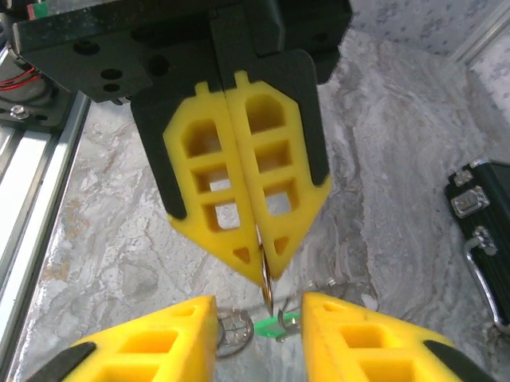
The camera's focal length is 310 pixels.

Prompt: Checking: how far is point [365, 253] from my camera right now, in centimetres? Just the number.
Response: 33.9

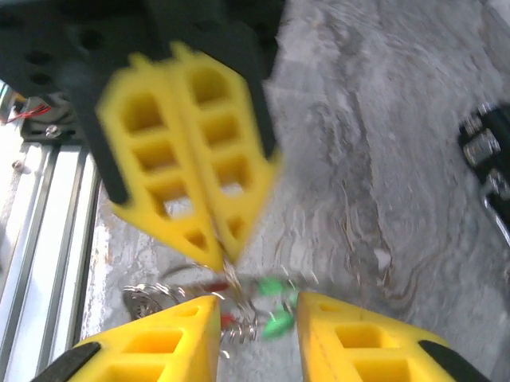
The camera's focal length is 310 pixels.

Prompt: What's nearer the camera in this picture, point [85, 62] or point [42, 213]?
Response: point [85, 62]

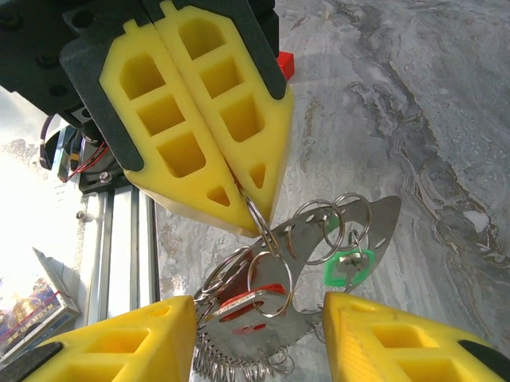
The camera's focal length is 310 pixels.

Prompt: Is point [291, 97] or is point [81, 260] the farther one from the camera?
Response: point [81, 260]

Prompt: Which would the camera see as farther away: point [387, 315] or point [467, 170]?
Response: point [467, 170]

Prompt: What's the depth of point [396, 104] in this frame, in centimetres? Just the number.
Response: 37.2

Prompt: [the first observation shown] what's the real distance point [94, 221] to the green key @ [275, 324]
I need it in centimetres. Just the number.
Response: 17.9

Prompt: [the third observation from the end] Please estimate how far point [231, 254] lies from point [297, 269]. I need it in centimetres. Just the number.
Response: 22.0

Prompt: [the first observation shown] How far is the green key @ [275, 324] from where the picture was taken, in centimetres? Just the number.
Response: 26.4

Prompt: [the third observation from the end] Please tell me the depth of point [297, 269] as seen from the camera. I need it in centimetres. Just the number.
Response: 30.4

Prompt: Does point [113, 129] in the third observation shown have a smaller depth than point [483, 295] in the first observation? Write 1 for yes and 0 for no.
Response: 1

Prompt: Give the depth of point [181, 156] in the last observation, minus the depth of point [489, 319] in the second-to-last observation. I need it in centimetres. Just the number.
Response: -22.3

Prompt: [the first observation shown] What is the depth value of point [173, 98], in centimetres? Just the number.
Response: 8.7

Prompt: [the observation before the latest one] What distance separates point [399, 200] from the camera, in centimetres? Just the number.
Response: 36.9

